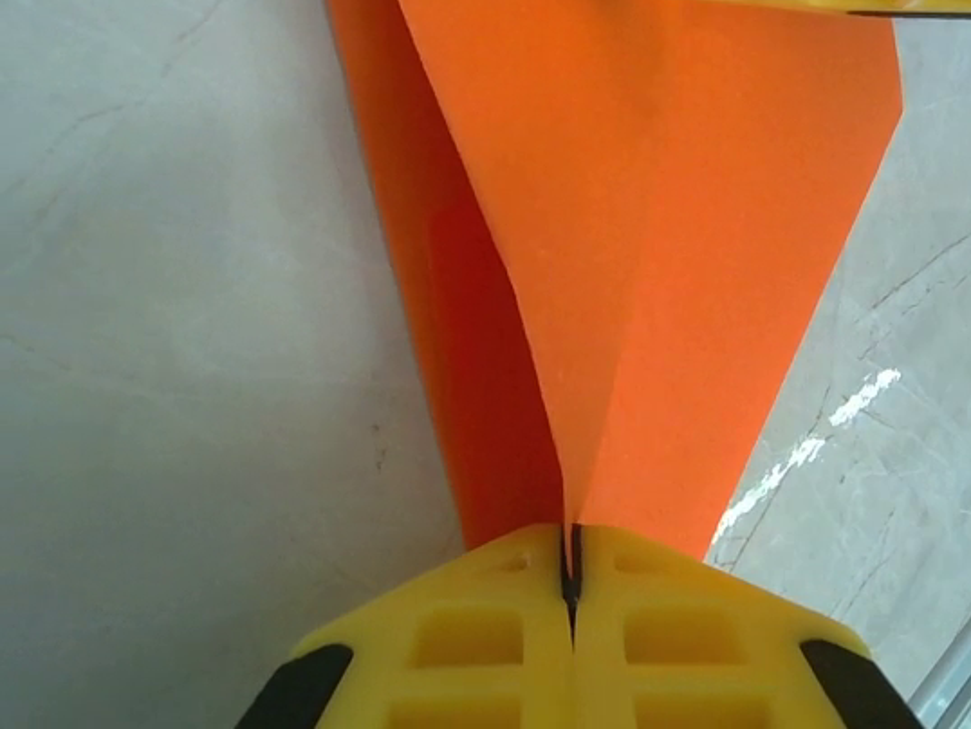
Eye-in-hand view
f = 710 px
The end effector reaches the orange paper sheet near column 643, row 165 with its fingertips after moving 1.0 cm right, 4.6 cm up and 2.8 cm forward.
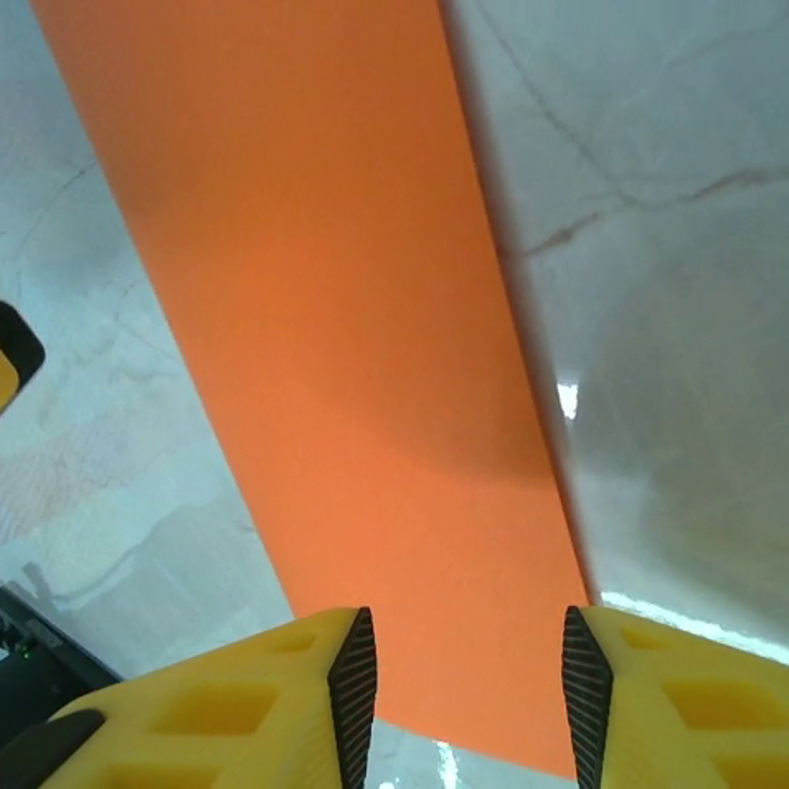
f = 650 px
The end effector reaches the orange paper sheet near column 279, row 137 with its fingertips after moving 3.1 cm left, 6.3 cm up and 4.8 cm forward.
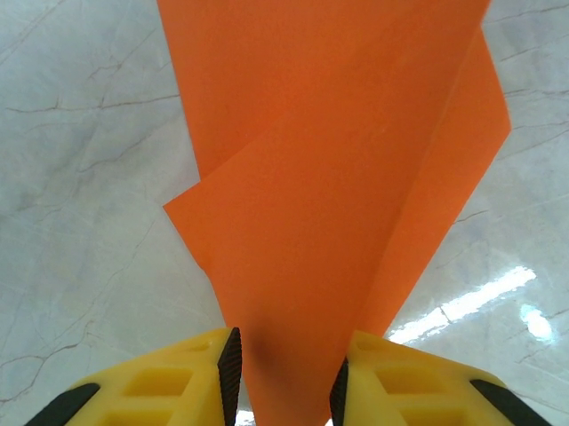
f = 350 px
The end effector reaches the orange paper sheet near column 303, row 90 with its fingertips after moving 0.7 cm right, 6.0 cm up and 4.3 cm forward.
